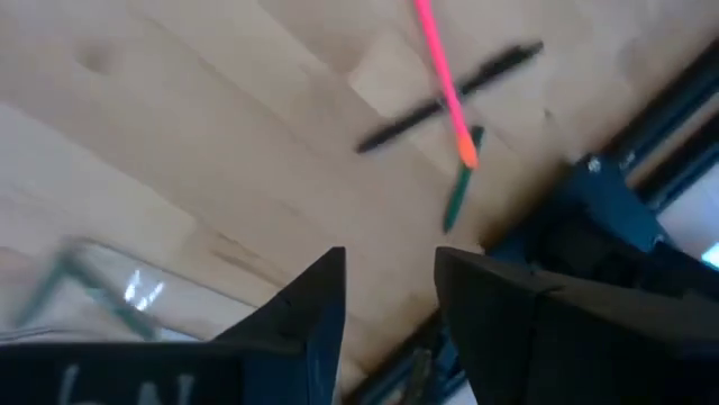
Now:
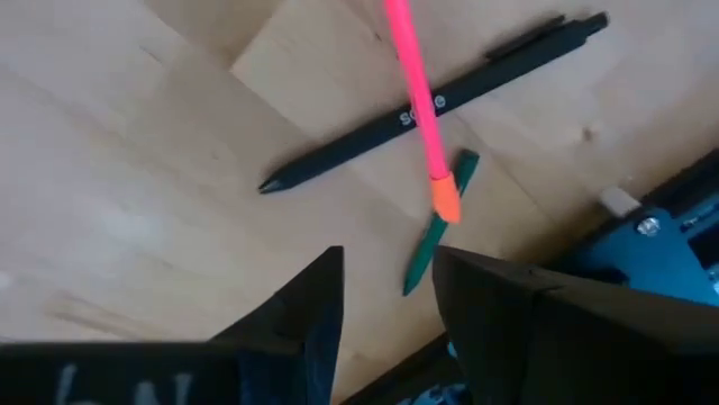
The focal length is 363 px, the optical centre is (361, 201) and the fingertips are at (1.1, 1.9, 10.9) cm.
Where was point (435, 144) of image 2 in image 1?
[460, 117]
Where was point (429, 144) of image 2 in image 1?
[457, 117]
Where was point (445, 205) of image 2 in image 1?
[468, 155]
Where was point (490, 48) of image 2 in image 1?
[482, 65]
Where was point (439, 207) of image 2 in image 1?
[464, 157]
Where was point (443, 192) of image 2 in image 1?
[466, 146]
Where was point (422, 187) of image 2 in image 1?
[453, 150]
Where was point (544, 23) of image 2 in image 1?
[509, 49]
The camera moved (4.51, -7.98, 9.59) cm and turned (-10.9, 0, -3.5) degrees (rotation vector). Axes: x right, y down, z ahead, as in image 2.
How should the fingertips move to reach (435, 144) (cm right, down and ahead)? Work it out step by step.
Same point in image 1: (460, 117)
Lens distortion: small
Corrected for the turn = (460, 117) rotated by (10.9, 0, 3.5) degrees = (474, 47)
Shift in y = 47 − 144 = -97 px
Pixels from centre = 47 − 201 = -154 px
Depth = (focal length × move down − pixels from centre × move ahead) / shift = (363 × (-7.98) − (-154) × 9.59) / (-97) = (-2896.74 − (-1476.86)) / (-97) = -1419.88 / (-97) = 14.6 cm
Right of the camera = (x − centre x) × depth / focal length = (435 − 361) × 14.6 / 363 = 3.0 cm
Down from the camera = (y − centre y) × depth / focal length = (144 − 201) × 14.6 / 363 = -2.3 cm
Offset = (right, down, depth) − fingertips = (3.0, -2.3, 14.6) − (1.1, 1.9, 10.9) = (1.9, -4.2, 3.7) cm
Between the fingers? no
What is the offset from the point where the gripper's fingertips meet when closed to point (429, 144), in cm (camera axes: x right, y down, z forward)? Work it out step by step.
Same point in image 1: (457, 117)
Lens distortion: small
Corrected for the turn = (457, 117) rotated by (10.9, 0, 3.5) degrees = (471, 47)
Shift in y = 47 − 144 = -97 px
Pixels from centre = 47 − 201 = -154 px
Depth = (focal length × move down − pixels from centre × move ahead) / shift = (363 × (-7.98) − (-154) × 9.59) / (-97) = (-2896.74 − (-1476.86)) / (-97) = -1419.88 / (-97) = 14.6 cm
Right of the camera = (x − centre x) × depth / focal length = (429 − 361) × 14.6 / 363 = 2.7 cm
Down from the camera = (y − centre y) × depth / focal length = (144 − 201) × 14.6 / 363 = -2.3 cm
Offset = (right, down, depth) − fingertips = (2.7, -2.3, 14.6) − (1.1, 1.9, 10.9) = (1.6, -4.2, 3.7) cm
Between the fingers? no
